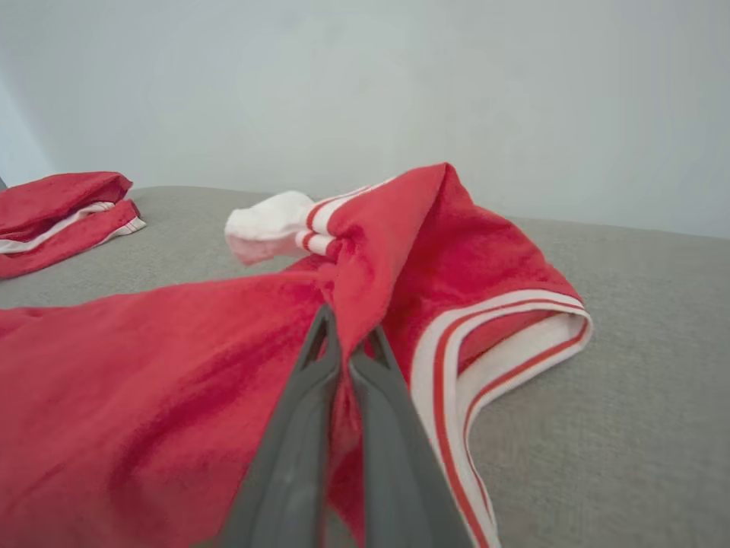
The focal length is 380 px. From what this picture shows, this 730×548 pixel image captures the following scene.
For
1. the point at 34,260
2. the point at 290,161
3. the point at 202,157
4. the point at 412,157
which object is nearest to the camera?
the point at 34,260

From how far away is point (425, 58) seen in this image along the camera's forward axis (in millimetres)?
465

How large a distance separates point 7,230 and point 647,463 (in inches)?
21.35

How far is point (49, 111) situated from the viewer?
2.781ft

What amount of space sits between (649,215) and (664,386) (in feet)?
1.21

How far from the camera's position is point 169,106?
68.5cm

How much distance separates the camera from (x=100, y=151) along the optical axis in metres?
0.84

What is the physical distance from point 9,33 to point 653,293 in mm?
1184

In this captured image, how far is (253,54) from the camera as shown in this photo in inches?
22.07

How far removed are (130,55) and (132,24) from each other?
0.173ft

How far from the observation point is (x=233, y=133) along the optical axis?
654 mm

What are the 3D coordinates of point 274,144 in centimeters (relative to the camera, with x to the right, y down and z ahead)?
(-15.0, -21.3, 62.9)

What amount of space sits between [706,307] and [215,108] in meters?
0.69

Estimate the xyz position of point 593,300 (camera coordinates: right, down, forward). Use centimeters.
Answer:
(12.8, 1.5, 20.8)

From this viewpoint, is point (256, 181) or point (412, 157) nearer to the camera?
point (412, 157)

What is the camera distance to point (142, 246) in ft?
1.14

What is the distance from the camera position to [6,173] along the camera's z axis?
92.1 cm

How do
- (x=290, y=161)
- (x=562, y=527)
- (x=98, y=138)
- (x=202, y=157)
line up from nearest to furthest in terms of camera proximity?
1. (x=562, y=527)
2. (x=290, y=161)
3. (x=202, y=157)
4. (x=98, y=138)

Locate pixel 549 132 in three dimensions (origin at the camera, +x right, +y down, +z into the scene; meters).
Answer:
(0.214, -0.164, 0.445)

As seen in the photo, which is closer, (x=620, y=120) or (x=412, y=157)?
(x=620, y=120)

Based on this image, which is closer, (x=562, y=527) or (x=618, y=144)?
(x=562, y=527)

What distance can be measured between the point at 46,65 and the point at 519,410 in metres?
1.08

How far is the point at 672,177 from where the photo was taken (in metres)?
0.41
